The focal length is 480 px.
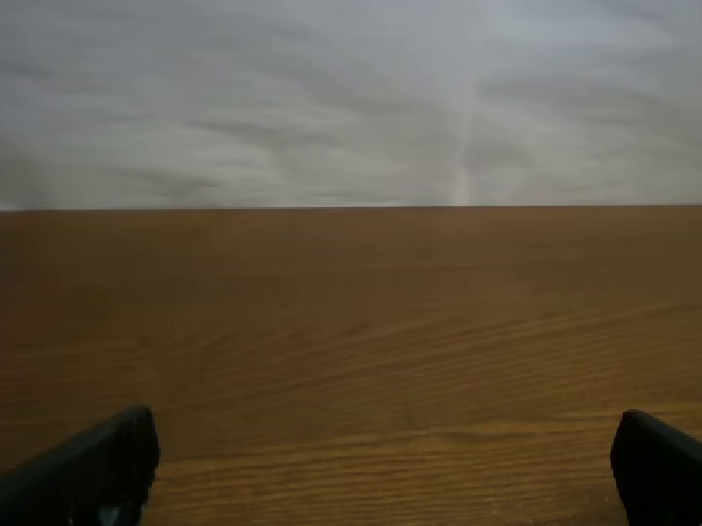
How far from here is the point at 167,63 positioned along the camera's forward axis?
55.0cm

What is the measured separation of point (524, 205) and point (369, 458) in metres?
0.522

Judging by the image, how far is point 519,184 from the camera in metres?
0.688

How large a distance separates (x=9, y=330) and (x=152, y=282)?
0.119 m

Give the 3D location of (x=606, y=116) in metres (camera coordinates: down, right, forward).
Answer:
(-0.210, 0.365, 0.653)

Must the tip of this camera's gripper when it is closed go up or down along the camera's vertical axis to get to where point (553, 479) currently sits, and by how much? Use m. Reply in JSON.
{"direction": "down", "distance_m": 0.101}

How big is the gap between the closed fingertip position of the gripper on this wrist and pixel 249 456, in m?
0.232

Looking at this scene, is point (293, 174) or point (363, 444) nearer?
point (363, 444)

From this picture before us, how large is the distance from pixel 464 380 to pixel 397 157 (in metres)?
0.363

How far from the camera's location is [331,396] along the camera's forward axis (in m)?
0.348

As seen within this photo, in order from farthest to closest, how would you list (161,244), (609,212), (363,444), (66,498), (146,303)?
(609,212) → (161,244) → (146,303) → (363,444) → (66,498)

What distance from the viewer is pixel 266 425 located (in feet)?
1.058

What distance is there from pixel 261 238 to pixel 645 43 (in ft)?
1.860

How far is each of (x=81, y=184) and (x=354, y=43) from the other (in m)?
0.379

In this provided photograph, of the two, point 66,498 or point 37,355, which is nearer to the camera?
point 66,498

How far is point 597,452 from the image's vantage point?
0.308 m

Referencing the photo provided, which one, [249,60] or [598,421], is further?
[249,60]

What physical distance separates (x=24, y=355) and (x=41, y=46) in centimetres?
34.8

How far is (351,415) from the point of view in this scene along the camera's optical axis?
0.332 metres

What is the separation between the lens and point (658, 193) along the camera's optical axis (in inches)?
28.77

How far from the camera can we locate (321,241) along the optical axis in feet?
1.874

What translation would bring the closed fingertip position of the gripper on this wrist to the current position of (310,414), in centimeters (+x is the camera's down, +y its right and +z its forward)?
(7.0, -3.3, 23.6)

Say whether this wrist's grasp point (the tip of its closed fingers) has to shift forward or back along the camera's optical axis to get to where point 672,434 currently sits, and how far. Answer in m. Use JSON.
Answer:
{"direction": "back", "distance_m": 0.018}

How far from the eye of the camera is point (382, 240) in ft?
1.898

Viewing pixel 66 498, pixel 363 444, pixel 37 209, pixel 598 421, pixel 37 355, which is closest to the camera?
pixel 66 498

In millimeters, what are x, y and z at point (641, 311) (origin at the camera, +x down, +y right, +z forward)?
(50, 296, 464)

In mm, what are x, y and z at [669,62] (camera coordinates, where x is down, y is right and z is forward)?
(-278, 440, 625)
